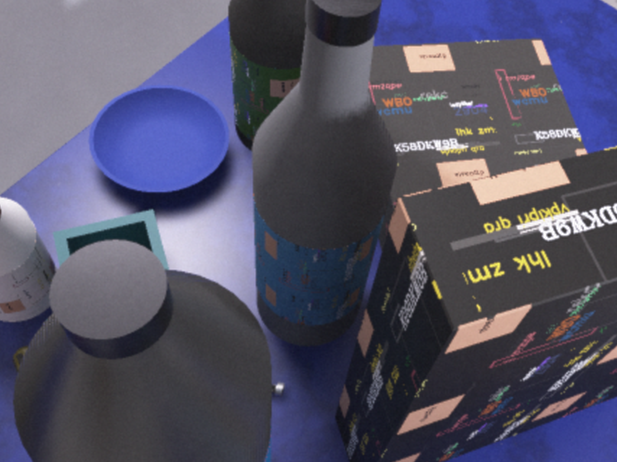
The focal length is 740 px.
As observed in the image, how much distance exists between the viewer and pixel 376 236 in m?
0.432

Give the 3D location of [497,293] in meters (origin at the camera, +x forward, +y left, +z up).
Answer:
(0.243, -0.063, -0.021)

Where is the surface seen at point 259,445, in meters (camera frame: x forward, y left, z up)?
(0.306, 0.019, -0.086)

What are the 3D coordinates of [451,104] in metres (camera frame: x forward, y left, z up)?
(0.568, -0.111, 0.099)

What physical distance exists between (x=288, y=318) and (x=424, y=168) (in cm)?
14.7

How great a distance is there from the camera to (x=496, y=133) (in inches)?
21.91

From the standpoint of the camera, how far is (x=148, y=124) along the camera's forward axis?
0.620m

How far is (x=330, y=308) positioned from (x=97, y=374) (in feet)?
0.854

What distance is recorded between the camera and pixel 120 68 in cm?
100.9

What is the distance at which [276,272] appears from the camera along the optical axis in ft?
1.480

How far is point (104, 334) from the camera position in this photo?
0.211 meters

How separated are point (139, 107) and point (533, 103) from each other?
12.38 inches

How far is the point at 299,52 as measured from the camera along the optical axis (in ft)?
1.667

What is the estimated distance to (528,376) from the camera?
343mm

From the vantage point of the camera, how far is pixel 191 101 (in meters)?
0.618
